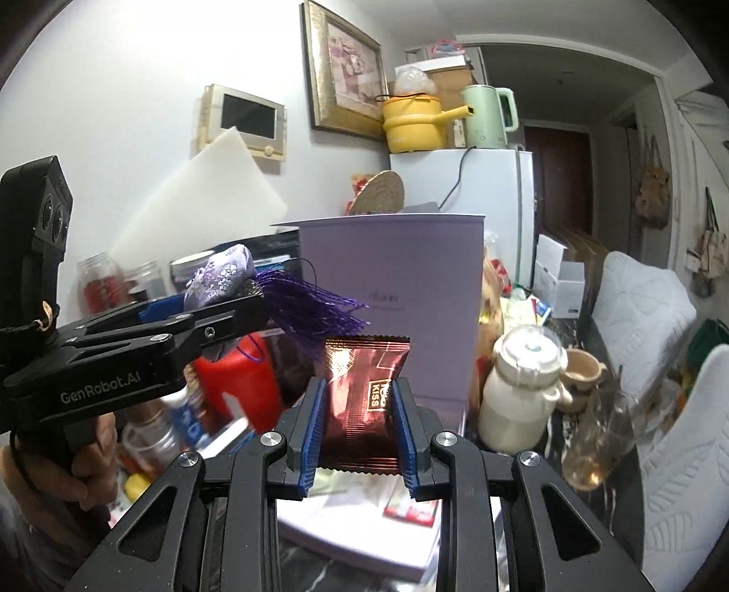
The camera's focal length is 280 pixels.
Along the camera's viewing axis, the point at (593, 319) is 23 in out.
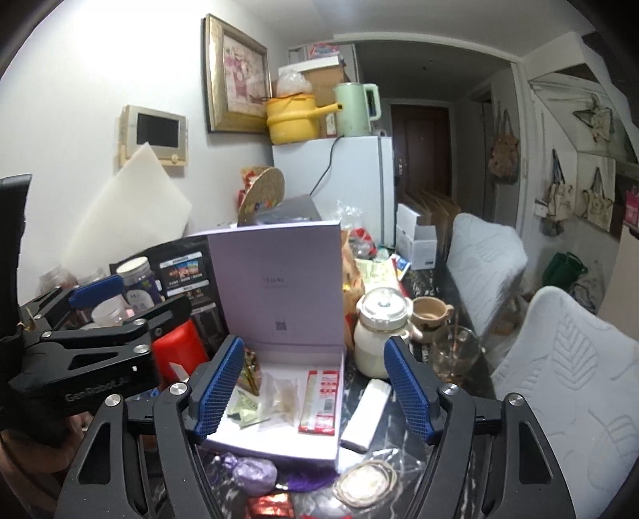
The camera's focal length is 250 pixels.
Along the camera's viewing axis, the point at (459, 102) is 94 in out.
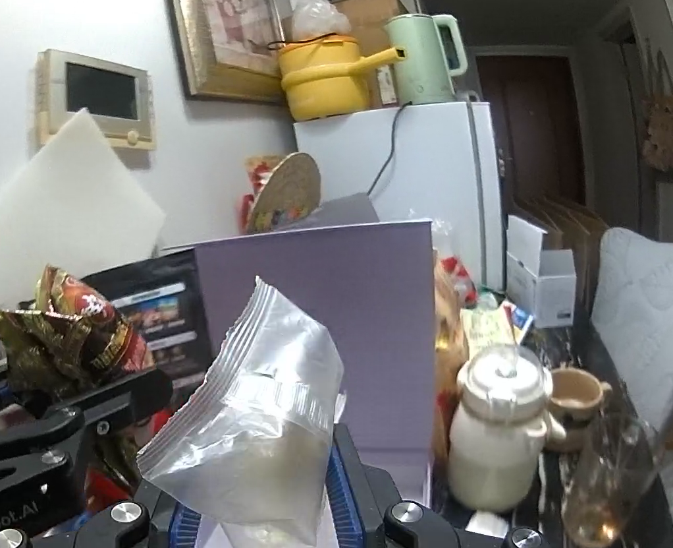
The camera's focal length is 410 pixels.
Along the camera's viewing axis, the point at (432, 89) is 36 in out.
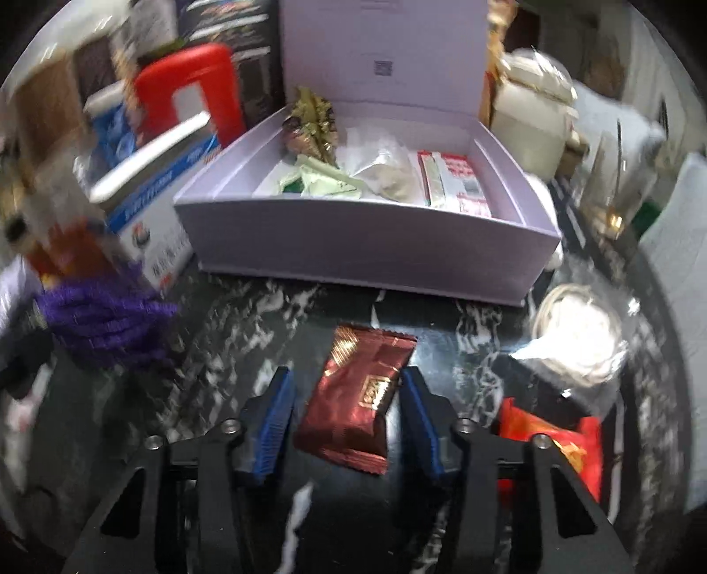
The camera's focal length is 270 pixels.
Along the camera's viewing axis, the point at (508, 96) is 7 in out.
